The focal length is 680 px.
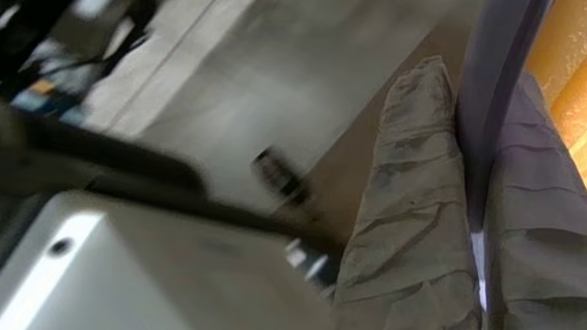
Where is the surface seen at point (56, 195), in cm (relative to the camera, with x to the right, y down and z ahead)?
(-11.6, 1.4, 36.4)

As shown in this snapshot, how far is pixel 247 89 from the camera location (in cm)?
145.2

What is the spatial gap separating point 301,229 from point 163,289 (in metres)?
0.201

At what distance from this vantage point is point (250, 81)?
1.442m

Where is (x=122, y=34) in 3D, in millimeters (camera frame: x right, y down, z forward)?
(-229, -181, 976)

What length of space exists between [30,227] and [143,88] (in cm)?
98.2

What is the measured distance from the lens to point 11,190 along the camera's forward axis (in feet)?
1.124

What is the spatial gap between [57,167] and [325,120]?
4.176 feet

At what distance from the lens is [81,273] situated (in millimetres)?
368

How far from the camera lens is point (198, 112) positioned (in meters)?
1.424

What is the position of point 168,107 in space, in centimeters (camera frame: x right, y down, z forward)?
(-23.4, -11.4, 137.4)

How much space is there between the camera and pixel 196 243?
1.349 feet

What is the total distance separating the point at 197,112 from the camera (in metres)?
1.424

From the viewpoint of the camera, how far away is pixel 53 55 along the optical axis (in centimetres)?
91.4

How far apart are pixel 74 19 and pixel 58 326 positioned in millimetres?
620

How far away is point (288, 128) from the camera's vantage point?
1594 millimetres

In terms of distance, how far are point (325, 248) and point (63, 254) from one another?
22.1 centimetres

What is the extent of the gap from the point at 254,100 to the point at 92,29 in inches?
22.88
